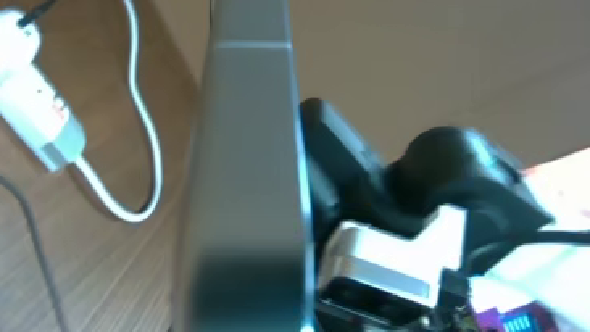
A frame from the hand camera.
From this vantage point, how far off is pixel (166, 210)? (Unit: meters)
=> Approx. 0.663 m
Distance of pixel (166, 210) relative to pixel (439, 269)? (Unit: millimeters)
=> Approx. 489 mm
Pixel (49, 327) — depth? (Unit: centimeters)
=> Approx. 41.9 cm
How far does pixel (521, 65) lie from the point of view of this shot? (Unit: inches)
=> Approx. 33.6 in
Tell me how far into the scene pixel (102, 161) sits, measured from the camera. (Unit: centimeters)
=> Approx. 56.8 cm
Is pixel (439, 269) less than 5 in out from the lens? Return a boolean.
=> False
